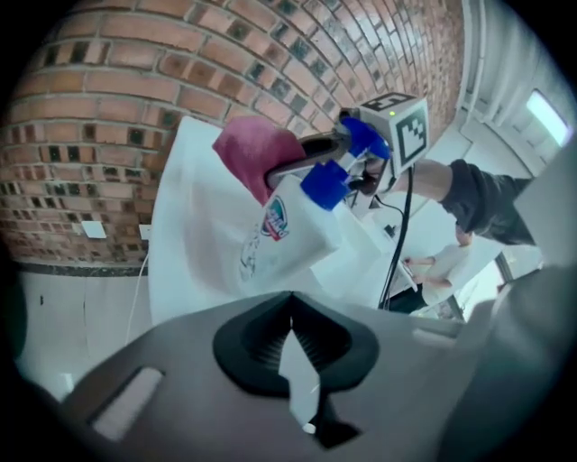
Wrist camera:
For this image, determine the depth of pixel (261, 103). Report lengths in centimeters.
I'd say 28.0 centimeters.
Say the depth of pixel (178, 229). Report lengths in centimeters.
The camera is 12.9 centimeters from pixel (178, 229).
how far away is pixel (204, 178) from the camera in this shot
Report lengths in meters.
The depth is 0.213 meters.
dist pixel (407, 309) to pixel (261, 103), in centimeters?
Somewhere around 173.5 centimeters.
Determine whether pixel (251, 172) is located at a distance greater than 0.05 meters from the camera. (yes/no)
yes
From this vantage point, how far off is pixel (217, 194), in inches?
It's roughly 8.6 inches from the lens.
